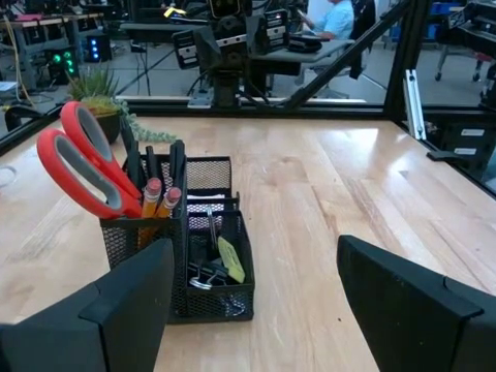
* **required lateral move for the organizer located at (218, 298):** left
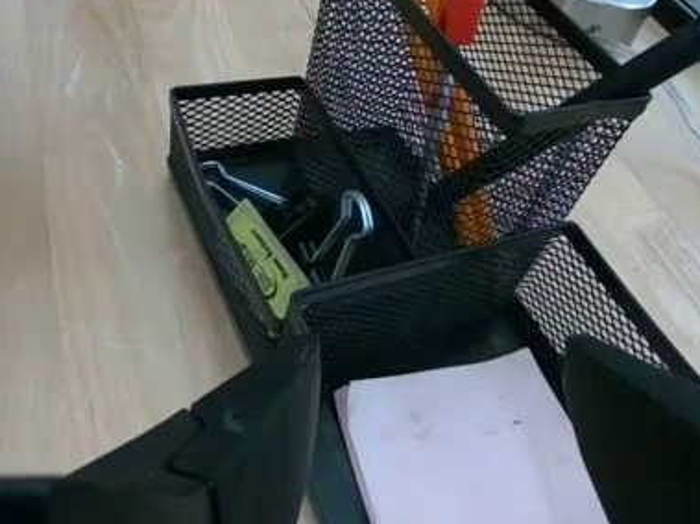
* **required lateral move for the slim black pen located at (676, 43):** right
